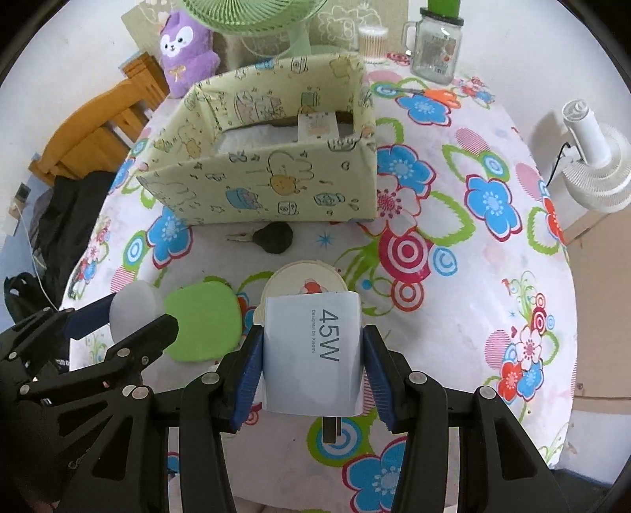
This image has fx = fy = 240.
> Judging from the image, how far is pixel [271, 222] from pixel [223, 141]? (Unit: metres)
0.149 m
> Pixel [271, 222] or pixel [278, 197], farther from camera?
My answer is pixel [271, 222].
> Which lies at the greater depth: pixel [223, 141] or pixel [417, 401]?
Farther: pixel [223, 141]
> Which one is more distant from the lens: pixel [257, 92] or pixel [378, 128]?
Pixel [378, 128], I'd say.
> How far away does pixel [405, 268] sit from the point where this was shot? (Unit: metres)
That's 0.199 m.
> How far does pixel [257, 92] sit from pixel [405, 268]? (Unit: metres)
That's roughly 0.244 m.
